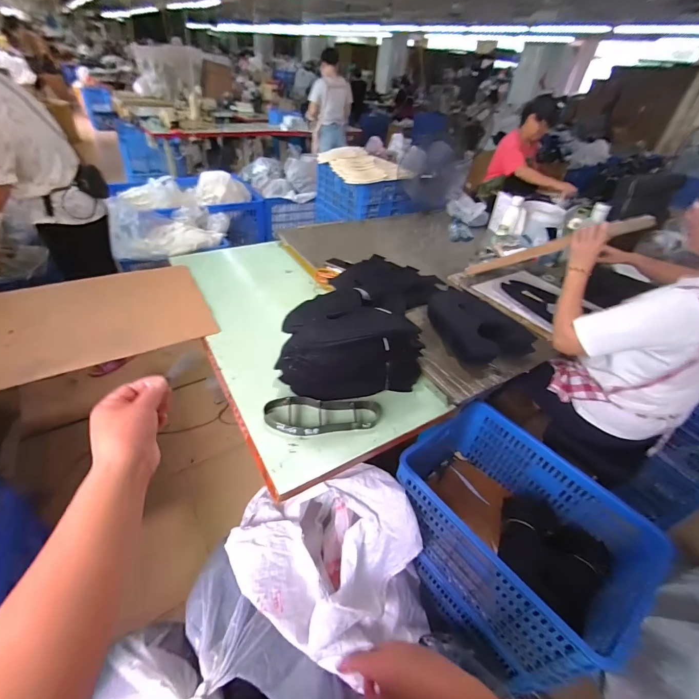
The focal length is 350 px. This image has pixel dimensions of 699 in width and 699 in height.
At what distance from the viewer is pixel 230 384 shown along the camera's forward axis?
967 millimetres

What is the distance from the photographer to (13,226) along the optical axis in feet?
5.59

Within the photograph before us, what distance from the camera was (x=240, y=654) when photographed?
32.82 inches

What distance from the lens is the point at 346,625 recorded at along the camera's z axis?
2.918ft

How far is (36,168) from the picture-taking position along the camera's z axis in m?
1.28

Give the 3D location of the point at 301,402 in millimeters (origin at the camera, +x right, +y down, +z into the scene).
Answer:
(-124, 136, 906)

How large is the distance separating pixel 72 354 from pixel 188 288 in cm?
44.8

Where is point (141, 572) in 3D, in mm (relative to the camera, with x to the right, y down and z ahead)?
(-800, 856, 1347)

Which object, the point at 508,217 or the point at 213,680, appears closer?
the point at 213,680

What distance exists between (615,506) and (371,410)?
0.71 metres

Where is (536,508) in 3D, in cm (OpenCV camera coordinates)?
(55.2, 46.9, 104.1)

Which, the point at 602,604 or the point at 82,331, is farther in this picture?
the point at 82,331

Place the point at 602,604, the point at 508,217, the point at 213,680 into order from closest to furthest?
the point at 213,680 < the point at 602,604 < the point at 508,217

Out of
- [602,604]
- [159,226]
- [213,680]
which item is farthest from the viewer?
[159,226]

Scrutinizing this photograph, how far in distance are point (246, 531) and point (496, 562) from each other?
0.67m

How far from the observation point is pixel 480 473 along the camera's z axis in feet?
4.12

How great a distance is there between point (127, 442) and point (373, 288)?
1.00 meters

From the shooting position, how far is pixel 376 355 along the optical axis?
900 mm

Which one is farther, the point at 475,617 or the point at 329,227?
the point at 329,227

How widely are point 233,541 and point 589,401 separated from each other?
1.12 metres

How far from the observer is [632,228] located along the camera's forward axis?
1.10 meters

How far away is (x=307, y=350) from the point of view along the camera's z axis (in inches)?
32.37

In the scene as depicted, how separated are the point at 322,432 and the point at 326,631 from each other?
1.606 feet
